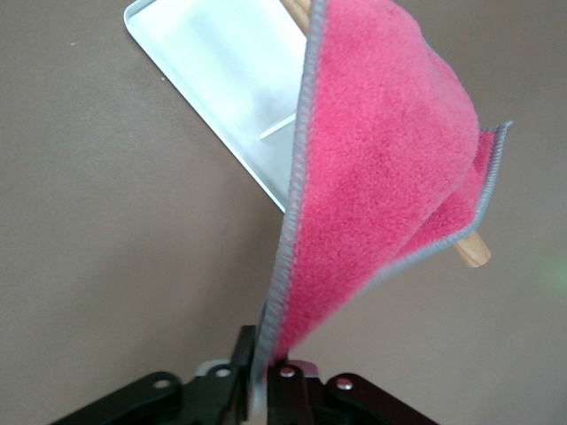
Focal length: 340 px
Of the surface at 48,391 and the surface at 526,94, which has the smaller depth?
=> The surface at 48,391.
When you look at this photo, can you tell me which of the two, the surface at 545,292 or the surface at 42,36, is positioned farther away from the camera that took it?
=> The surface at 545,292.
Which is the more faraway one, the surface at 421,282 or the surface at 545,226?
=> The surface at 545,226.
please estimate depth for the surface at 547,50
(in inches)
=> 14.5 in.
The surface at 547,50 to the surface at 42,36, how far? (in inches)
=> 18.3 in.
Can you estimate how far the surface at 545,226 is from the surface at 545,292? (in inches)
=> 3.0 in.
